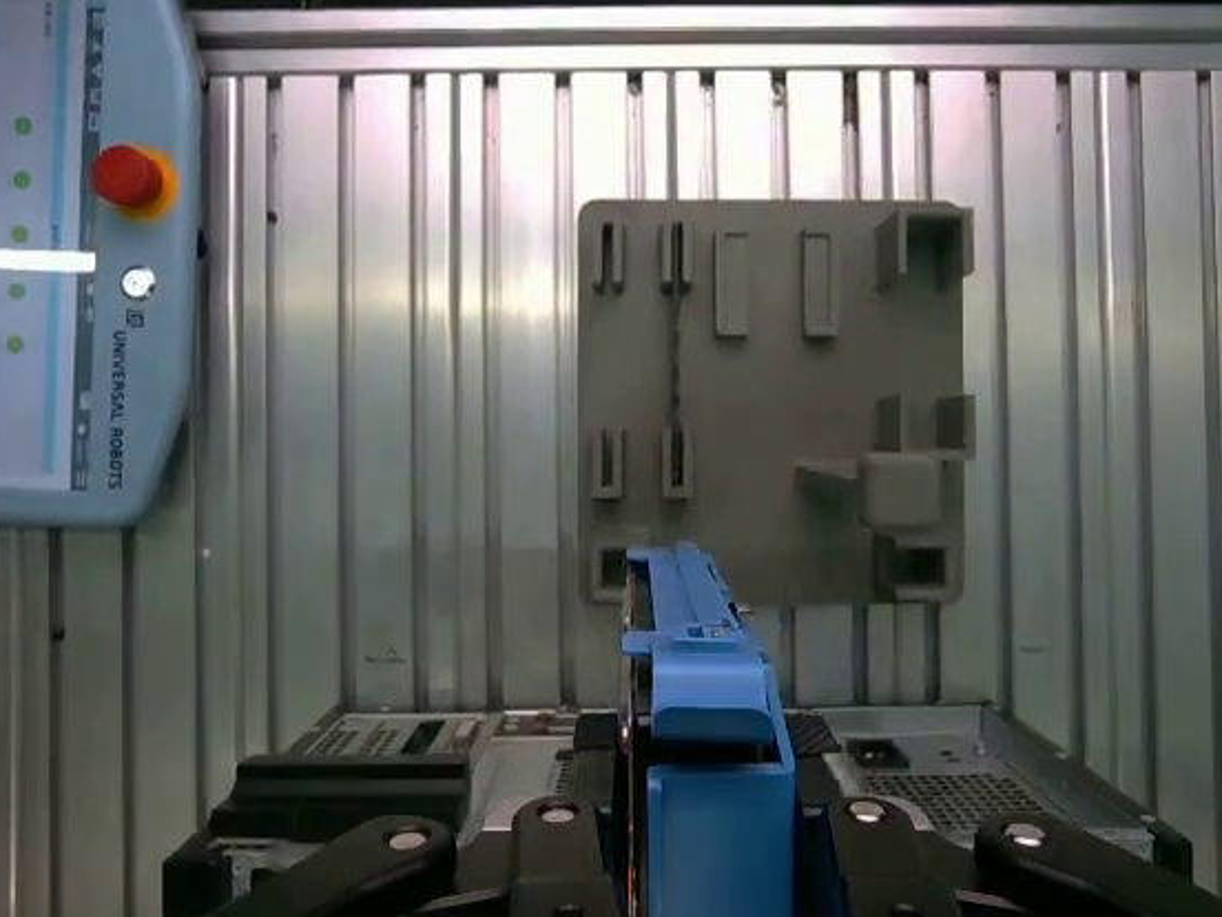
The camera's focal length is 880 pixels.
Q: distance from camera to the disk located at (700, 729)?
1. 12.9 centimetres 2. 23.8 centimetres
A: 1
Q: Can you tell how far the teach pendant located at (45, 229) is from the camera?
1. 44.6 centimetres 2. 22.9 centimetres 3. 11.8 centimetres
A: 1
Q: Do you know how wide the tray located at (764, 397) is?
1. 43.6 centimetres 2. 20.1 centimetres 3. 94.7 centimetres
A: 2
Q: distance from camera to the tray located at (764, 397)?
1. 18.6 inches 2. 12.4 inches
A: 1
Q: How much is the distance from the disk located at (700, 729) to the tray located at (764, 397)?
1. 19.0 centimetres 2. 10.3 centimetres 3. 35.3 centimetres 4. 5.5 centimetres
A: 3
